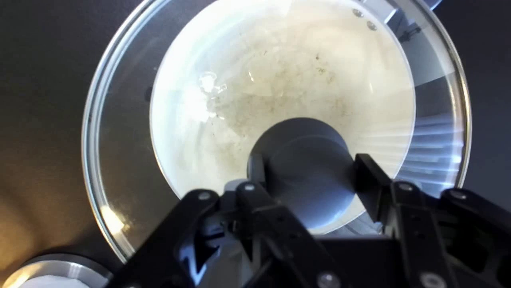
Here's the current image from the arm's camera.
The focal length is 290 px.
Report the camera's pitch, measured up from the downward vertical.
17 degrees
